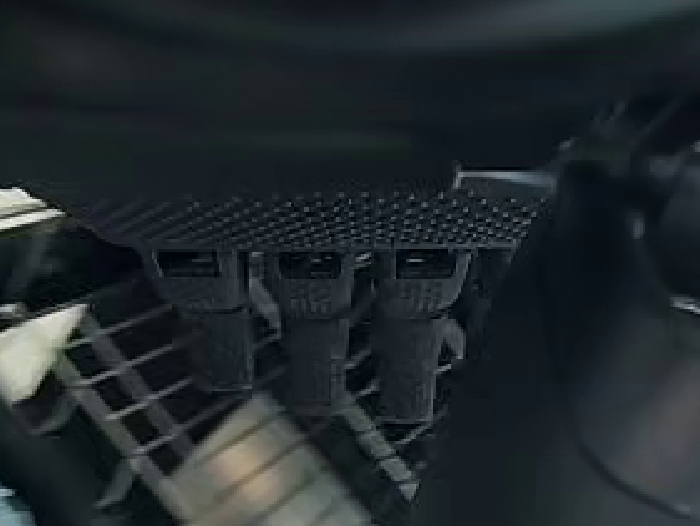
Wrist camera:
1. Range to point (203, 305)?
14.9 cm.
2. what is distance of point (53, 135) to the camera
6.6 cm.
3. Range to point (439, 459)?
7.2 cm.
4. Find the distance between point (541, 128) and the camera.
6.2 cm.
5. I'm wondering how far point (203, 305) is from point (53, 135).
8.5 cm.
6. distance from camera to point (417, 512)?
7.6 cm.
